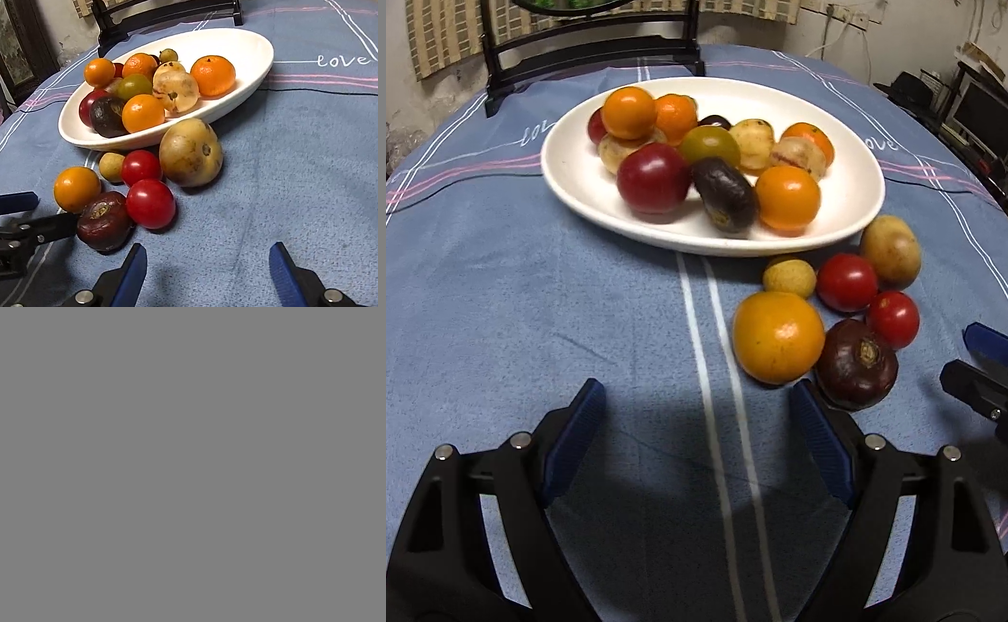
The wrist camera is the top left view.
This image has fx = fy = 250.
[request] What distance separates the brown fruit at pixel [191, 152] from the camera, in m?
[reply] Around 0.148 m.
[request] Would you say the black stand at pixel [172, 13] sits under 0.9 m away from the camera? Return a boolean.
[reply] True
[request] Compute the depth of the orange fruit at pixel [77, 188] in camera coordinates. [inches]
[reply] Around 6.6 in.
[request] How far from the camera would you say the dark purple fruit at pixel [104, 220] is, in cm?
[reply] Around 14.5 cm.
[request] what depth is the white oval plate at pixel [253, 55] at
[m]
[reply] Around 0.265 m.
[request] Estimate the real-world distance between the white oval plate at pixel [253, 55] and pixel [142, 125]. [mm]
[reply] Around 156 mm.
